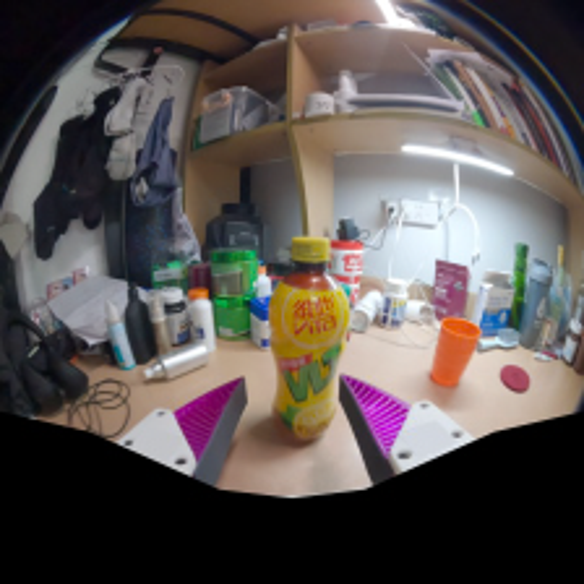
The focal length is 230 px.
[request] Am I right that the yellow drink bottle at pixel 311,342 is wider than 4.1 inches?
[reply] nope
[request] For this image, determine the depth of the orange cup at pixel 457,353. Answer in inches.
[reply] 10.1 inches
[request] Please tell me the depth of the green tin at pixel 230,290 as seen from the camera. Answer in inches.
[reply] 16.3 inches
